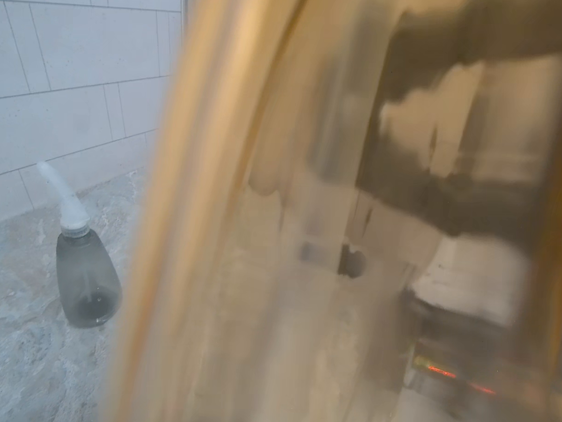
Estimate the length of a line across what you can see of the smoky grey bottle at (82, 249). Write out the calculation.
Physical size: about 19.4 cm
Edges: (72, 190), (96, 326)
Size in pixels = sqrt((96 - 72)^2 + (326 - 190)^2) = 138 px
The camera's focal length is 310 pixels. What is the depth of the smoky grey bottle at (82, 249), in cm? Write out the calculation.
Depth = focal length * physical size / size in pixels = 310 * 19.4 / 138 = 43.6 cm
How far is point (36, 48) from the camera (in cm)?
53.7
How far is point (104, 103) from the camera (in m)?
0.676
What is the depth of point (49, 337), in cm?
44.5
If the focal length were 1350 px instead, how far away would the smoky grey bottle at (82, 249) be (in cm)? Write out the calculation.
Depth = focal length * physical size / size in pixels = 1350 * 19.4 / 138 = 189.8 cm
